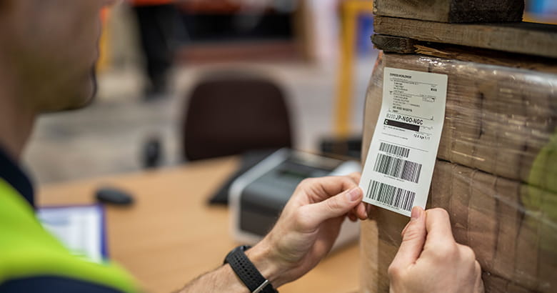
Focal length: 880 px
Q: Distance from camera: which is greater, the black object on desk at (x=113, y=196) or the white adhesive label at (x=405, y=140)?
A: black object on desk
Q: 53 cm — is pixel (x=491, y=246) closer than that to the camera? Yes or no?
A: No.
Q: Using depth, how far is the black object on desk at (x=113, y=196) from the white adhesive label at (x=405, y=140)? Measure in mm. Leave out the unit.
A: 945
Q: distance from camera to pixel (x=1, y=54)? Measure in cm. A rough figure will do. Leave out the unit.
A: 114
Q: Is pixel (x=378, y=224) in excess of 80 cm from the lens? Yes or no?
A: Yes.
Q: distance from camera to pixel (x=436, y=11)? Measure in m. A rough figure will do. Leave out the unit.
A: 1.27
